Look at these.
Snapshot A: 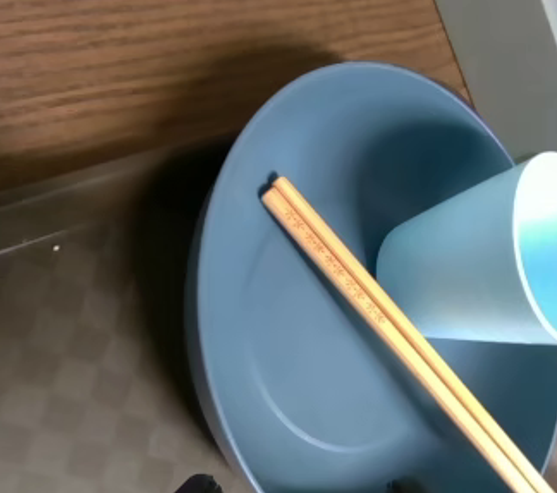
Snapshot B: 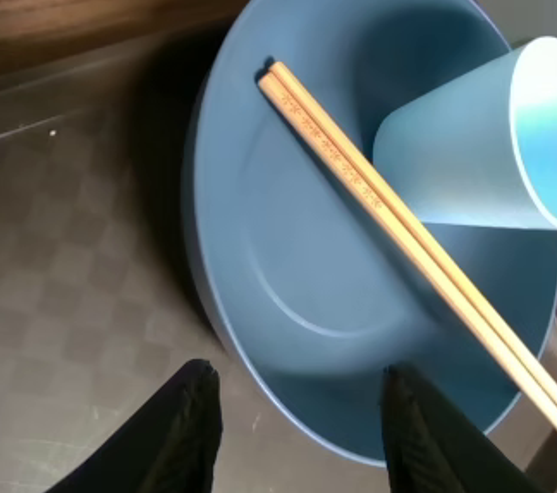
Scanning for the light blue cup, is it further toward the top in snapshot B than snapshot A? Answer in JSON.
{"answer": "yes"}
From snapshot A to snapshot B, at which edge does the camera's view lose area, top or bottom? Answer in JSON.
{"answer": "top"}
